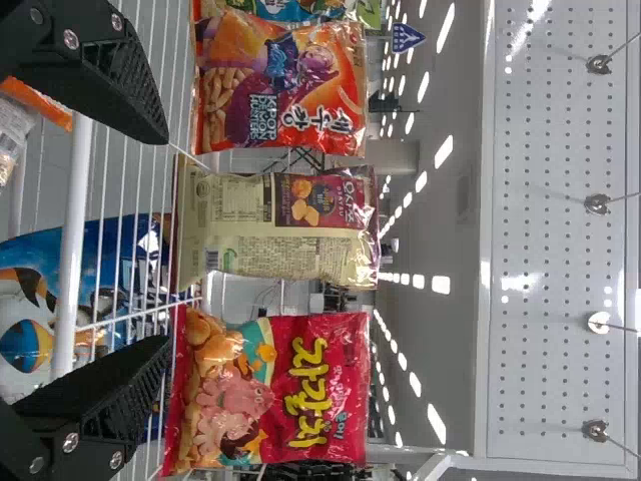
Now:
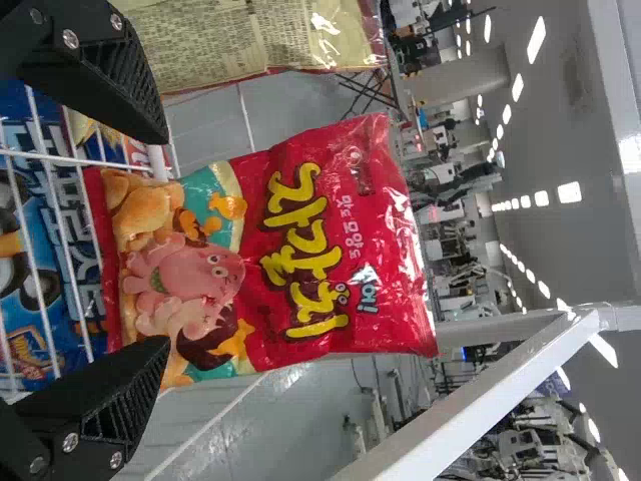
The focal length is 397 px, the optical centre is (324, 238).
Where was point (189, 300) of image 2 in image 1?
[235, 413]
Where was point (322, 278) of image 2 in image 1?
[319, 415]
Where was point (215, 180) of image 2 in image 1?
[259, 332]
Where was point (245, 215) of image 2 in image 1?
[275, 361]
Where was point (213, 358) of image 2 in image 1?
[239, 452]
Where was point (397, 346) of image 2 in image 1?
[347, 459]
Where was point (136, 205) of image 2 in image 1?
[215, 346]
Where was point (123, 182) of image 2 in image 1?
[206, 326]
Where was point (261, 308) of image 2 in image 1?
[277, 425]
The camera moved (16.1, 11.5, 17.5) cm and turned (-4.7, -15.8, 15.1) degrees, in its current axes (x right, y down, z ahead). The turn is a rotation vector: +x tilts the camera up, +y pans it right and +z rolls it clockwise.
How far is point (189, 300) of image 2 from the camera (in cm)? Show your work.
Same point in image 1: (235, 413)
Lens distortion: small
With the camera's turn undone = (235, 413) rotated by (4.7, 15.8, -15.1) degrees = (388, 377)
Disparity in x = 388 - 189 = 199 px
Pixels from centre = 388 - 324 = 64 px
Depth = (focal length · move right - pixels from centre · move ahead) / disparity = (397 · 16.1 - 64 · 17.5) / 199 = (6391.7 - 1120) / 199 = 5271.7 / 199 = 26.5 cm
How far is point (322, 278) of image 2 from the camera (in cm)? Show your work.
Same point in image 1: (319, 415)
Lens distortion: small
With the camera's turn undone = (319, 415) rotated by (4.7, 15.8, -15.1) degrees = (472, 366)
Disparity in x = 472 - 322 = 150 px
Pixels from centre = 472 - 324 = 148 px
Depth = (focal length · move right - pixels from centre · move ahead) / disparity = (397 · 16.1 - 148 · 17.5) / 150 = (6391.7 - 2590) / 150 = 3801.7 / 150 = 25.3 cm
